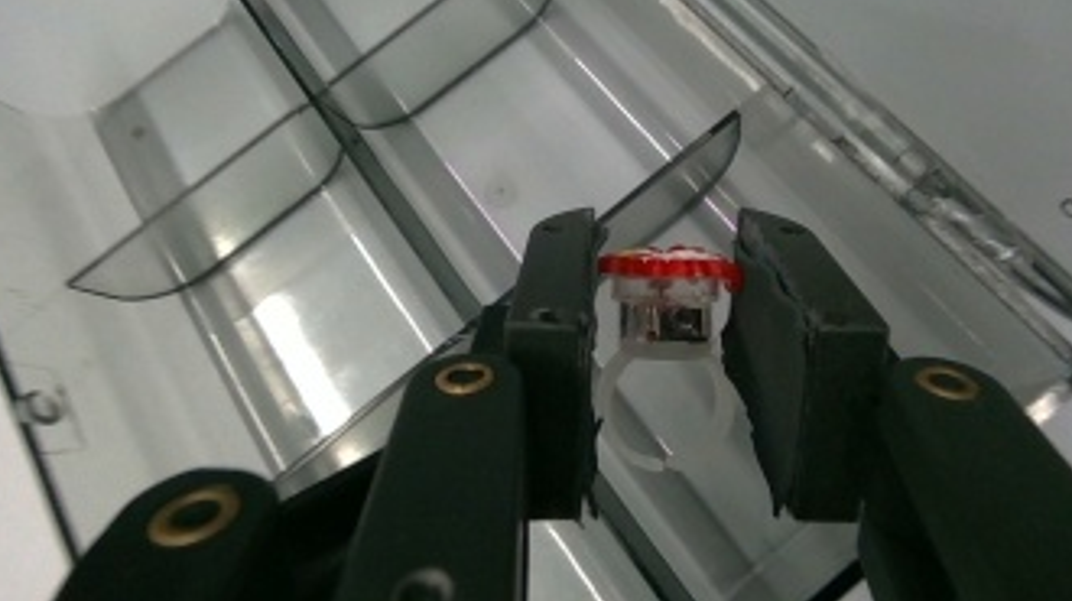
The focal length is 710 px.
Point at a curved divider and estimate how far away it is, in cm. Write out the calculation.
Position in the image: (251, 190)
Endpoints: (111, 296), (330, 133)
Size in pixels = √((330 − 111)² + (296 − 133)²) = 273 px
Physical size ≈ 5.6 cm
Distance from the camera = focal length × physical size / size in pixels = 710 × 5.6 / 273 = 14.6 cm
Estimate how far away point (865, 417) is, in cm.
7.1
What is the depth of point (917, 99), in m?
0.143
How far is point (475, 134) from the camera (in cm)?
15.8
